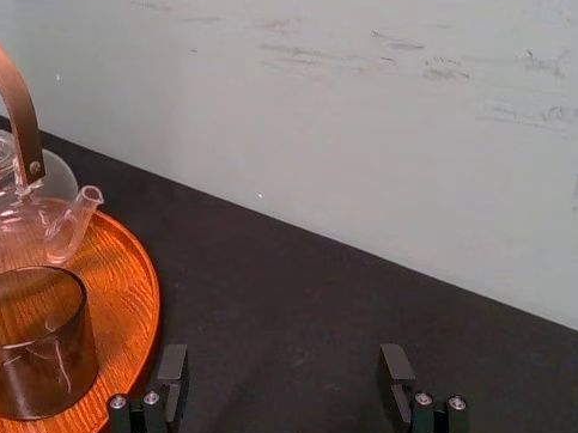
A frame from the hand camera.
How much distance separates the camera from the spot at (x=223, y=420)?

I'd estimate 27.5 centimetres.

the spot at (x=13, y=227) or the spot at (x=402, y=134) nearer to camera

Going with the spot at (x=13, y=227).

Distance of the spot at (x=11, y=73) relative to the spot at (x=223, y=420)?

They're about 24.6 centimetres apart.

